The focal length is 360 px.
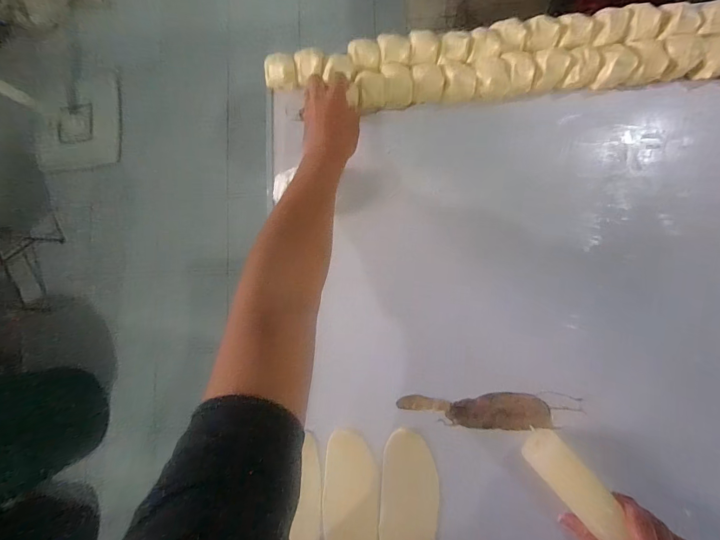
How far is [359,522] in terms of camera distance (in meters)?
0.501

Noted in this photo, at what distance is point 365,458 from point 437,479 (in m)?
0.102

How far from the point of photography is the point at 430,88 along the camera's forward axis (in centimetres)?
51.5

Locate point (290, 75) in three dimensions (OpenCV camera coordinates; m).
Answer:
(-0.108, -0.302, 0.554)

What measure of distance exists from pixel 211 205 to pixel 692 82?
1.545 meters

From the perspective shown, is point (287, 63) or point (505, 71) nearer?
point (505, 71)

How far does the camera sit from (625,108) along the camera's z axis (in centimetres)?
50.8

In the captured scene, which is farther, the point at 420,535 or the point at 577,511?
the point at 420,535

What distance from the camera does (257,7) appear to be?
60.52 inches

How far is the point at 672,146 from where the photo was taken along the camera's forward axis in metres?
0.501

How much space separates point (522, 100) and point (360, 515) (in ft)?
2.075

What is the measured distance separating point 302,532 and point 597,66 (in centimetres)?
75.7

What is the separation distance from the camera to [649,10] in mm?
479

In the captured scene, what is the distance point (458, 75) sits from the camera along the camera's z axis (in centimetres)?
50.1

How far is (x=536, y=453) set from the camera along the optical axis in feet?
1.486

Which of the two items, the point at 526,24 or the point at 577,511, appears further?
the point at 526,24

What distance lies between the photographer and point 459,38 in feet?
1.659

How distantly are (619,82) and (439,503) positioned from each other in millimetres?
630

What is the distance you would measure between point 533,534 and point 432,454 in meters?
0.160

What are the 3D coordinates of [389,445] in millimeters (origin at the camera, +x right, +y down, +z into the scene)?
(42, 248, 505)

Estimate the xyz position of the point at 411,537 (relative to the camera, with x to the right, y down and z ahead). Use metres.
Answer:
(0.070, 0.367, 0.491)
